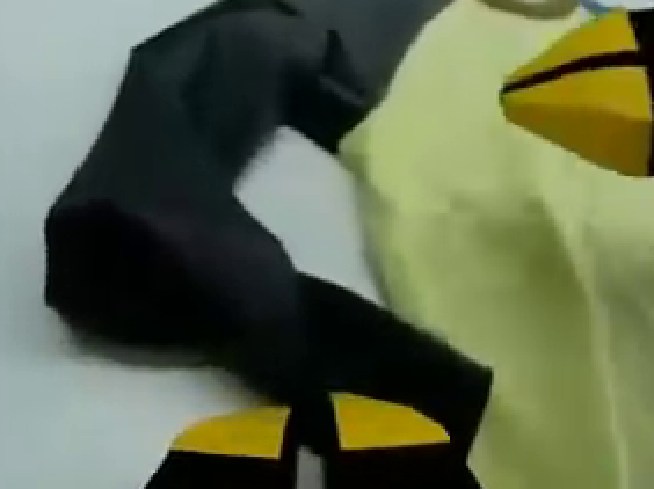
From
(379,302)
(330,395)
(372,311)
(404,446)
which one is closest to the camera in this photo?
(404,446)

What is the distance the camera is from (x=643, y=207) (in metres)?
0.197

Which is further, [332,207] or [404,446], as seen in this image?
[332,207]

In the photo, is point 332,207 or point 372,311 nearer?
point 372,311

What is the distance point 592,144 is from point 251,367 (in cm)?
11.1

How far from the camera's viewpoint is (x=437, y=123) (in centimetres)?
20.5

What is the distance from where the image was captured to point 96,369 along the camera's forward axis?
129 millimetres

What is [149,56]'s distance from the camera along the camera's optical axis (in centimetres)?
18.6

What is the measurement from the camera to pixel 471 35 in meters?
0.260

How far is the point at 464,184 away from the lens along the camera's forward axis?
7.26 inches

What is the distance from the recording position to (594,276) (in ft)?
0.546

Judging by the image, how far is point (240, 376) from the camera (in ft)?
0.447

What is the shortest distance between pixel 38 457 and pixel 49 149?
117mm

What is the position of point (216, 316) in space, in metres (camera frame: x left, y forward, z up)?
(0.027, 0.117, -0.018)

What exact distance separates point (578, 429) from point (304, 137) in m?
0.148

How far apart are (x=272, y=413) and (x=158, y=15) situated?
0.724 feet

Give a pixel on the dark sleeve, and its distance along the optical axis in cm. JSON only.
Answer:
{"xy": [198, 200], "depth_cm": 12.6}

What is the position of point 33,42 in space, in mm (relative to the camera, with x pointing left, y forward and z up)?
(152, 206, 99)
